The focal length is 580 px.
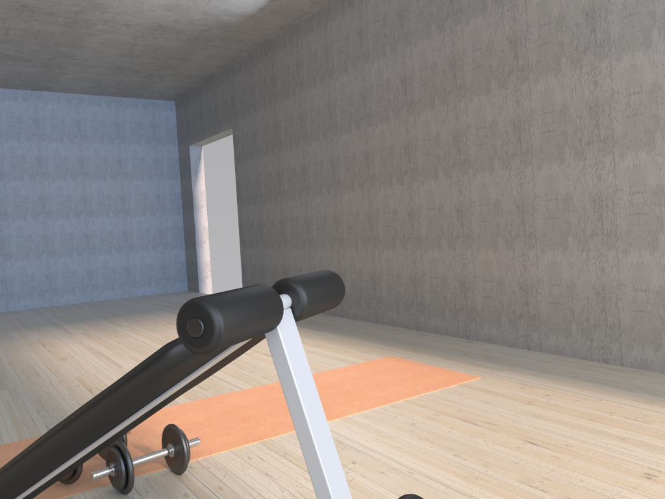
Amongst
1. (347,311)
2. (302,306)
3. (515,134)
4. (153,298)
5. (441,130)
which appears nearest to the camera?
(302,306)

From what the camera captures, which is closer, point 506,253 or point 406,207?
point 506,253

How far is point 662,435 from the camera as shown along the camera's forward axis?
2113 millimetres

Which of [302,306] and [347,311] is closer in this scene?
[302,306]

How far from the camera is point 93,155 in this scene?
7741mm

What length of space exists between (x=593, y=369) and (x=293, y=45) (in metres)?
4.03

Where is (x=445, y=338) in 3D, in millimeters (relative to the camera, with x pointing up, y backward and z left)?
(-624, -4055, -798)

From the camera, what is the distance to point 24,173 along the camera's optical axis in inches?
287

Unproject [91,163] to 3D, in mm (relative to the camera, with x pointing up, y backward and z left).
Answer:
(1156, -7734, 3231)

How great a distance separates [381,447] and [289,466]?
1.17 ft

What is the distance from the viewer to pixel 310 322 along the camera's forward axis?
5042 mm

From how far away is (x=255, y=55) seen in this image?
6.22 meters

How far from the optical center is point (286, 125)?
5.79m

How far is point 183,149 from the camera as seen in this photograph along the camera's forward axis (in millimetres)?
8218

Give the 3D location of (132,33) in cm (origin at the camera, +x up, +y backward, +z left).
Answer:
(205, -548, 190)

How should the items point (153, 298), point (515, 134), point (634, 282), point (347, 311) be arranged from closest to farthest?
point (634, 282)
point (515, 134)
point (347, 311)
point (153, 298)

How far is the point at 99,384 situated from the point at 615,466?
2.68 meters

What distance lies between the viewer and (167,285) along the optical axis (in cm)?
831

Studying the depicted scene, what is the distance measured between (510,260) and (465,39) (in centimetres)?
148

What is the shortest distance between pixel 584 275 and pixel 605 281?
4.9 inches

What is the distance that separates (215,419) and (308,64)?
3.75 metres

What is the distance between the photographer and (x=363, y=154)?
4.78 metres

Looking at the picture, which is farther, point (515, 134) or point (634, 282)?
point (515, 134)
